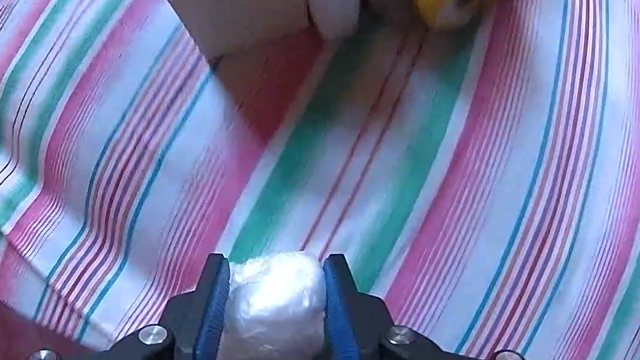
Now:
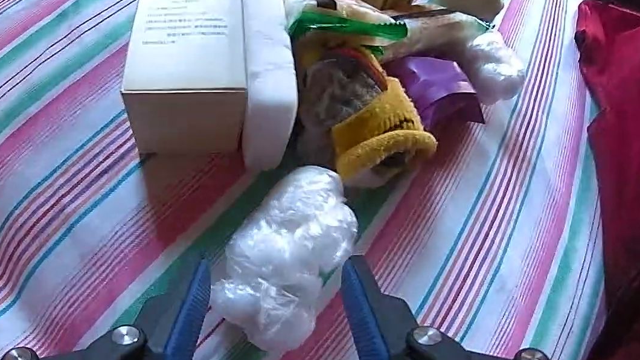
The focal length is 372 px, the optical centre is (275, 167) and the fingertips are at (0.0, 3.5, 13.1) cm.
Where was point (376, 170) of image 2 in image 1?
[458, 4]
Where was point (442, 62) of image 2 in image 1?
out of view
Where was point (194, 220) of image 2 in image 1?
[288, 107]
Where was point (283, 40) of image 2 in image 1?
out of view
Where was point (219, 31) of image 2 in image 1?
out of view
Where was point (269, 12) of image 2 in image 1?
out of view
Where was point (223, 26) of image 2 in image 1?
out of view
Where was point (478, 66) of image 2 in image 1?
out of view
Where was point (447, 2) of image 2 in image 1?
out of view
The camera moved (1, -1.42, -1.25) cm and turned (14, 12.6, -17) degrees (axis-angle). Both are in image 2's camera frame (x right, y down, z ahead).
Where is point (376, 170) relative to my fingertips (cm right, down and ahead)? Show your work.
In image 1: (458, 4)
Lens distortion: too large to triangulate
Depth by eye ≈ 17.1 cm
Right of the camera ≈ 4.8 cm
Down from the camera ≈ 0.2 cm
From the fingertips = (right, down, depth) - fingertips = (4.8, 0.2, 17.1) - (0.0, 3.5, 13.1) = (4.8, -3.3, 4.0) cm
Between the fingers? no
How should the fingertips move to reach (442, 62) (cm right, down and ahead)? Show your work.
In image 1: out of view, so can't triangulate
Depth by eye ≈ 19.8 cm
Right of the camera ≈ 9.9 cm
Down from the camera ≈ -6.2 cm
From the fingertips = (right, down, depth) - fingertips = (9.9, -6.2, 19.8) - (0.0, 3.5, 13.1) = (9.9, -9.7, 6.7) cm
Between the fingers? no
